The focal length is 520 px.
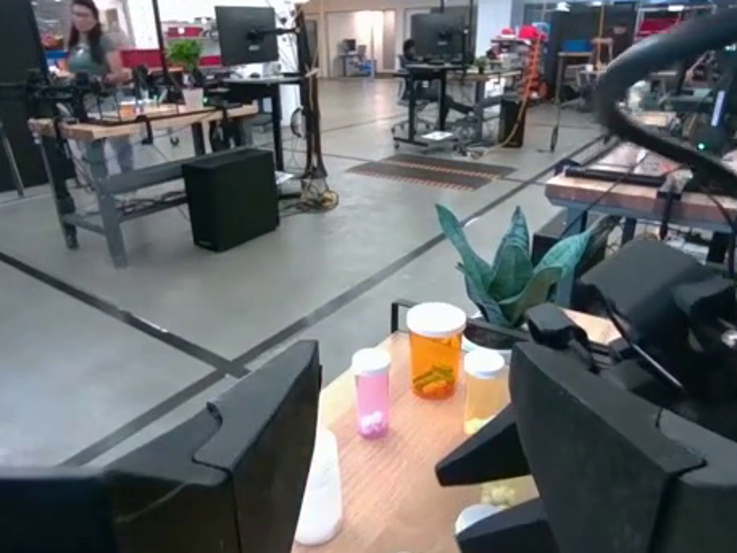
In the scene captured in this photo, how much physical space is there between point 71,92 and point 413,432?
3.594 m

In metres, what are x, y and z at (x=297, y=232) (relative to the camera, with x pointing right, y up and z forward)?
(-0.507, 0.313, 3.765)

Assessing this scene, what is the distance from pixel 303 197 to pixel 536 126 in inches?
124.17

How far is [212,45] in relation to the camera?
3857mm

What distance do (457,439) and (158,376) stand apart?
6.770ft

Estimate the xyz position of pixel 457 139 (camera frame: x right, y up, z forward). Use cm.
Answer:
(97.0, 149.6, 568.5)

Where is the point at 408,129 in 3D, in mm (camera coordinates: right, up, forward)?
(450, 1630, 5796)

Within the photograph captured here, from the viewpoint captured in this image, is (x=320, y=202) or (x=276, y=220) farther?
(x=320, y=202)

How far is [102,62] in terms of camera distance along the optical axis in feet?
12.062

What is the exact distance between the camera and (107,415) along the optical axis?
1958mm

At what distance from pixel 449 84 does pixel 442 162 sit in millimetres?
988

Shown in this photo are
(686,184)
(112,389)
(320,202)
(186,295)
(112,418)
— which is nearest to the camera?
(686,184)

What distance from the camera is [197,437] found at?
0.214 feet

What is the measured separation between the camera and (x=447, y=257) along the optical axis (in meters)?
3.315

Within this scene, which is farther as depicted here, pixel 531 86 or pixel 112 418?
pixel 531 86

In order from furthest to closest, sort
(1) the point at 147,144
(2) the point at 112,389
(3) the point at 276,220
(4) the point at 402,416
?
(3) the point at 276,220 > (1) the point at 147,144 > (2) the point at 112,389 > (4) the point at 402,416

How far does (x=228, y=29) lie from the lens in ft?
11.836

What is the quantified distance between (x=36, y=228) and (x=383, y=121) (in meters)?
3.925

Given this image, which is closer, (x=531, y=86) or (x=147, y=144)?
(x=147, y=144)

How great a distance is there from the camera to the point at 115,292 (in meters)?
2.917

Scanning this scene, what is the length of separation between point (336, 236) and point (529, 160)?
2.810 metres

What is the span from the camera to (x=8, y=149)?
4.285 meters

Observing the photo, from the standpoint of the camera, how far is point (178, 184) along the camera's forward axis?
147.03 inches
